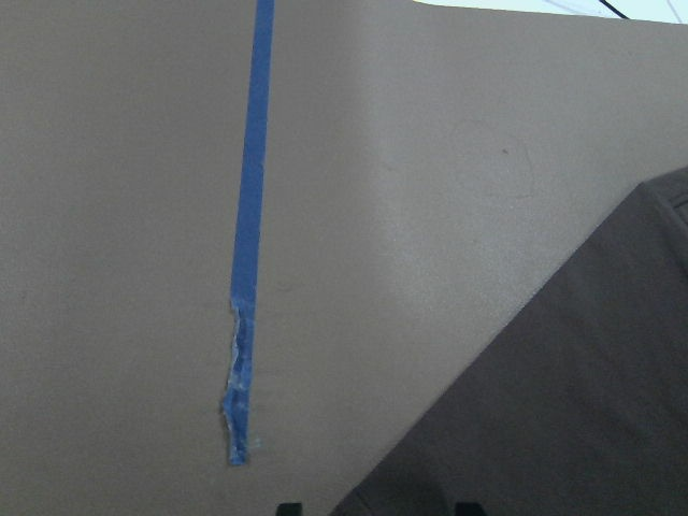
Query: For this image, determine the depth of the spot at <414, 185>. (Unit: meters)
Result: 0.231 meters
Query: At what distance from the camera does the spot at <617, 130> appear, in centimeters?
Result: 26.1 centimeters
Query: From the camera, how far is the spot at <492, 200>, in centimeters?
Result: 23.1 centimeters
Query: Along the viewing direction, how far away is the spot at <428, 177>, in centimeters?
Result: 23.4 centimeters
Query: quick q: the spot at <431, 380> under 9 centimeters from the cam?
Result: no
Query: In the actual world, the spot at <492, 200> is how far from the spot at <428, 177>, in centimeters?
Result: 3.1 centimeters
